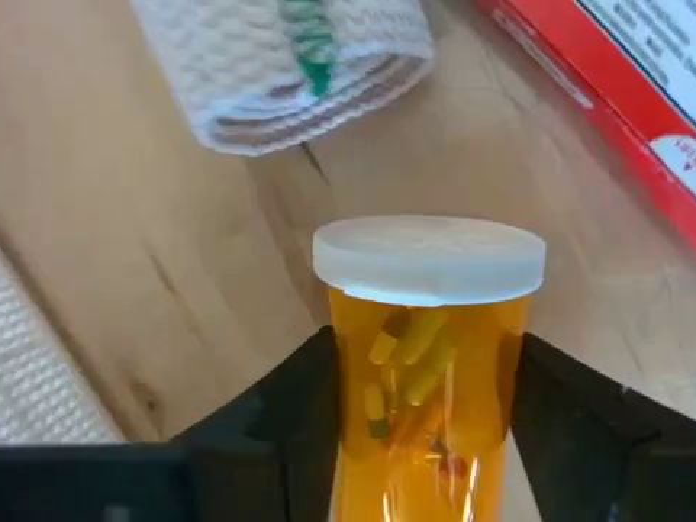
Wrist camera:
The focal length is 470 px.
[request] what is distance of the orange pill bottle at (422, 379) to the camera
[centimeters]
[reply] 8.4
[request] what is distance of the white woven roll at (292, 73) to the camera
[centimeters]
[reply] 8.2
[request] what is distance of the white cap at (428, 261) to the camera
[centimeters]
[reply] 7.8
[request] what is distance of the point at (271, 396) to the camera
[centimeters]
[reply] 7.2
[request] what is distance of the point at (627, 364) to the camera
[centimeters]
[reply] 12.3
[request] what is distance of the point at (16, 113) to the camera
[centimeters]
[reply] 15.0
